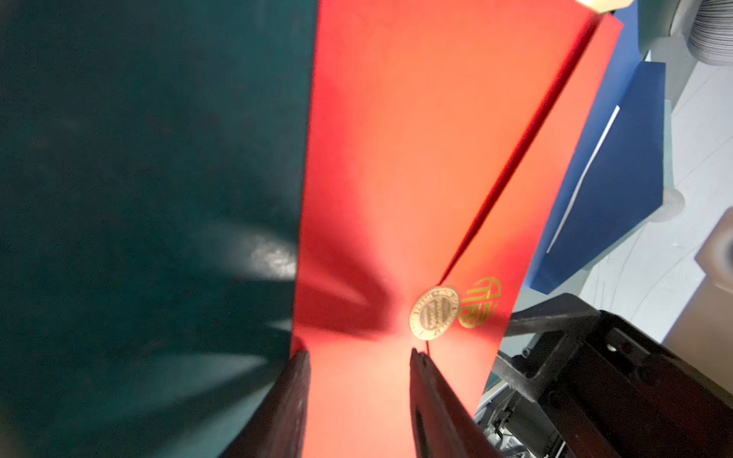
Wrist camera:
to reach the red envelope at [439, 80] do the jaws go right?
yes
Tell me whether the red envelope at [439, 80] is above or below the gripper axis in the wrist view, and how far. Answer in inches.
up by 3.5 in
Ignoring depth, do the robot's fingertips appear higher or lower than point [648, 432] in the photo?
higher
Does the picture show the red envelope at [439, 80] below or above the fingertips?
above
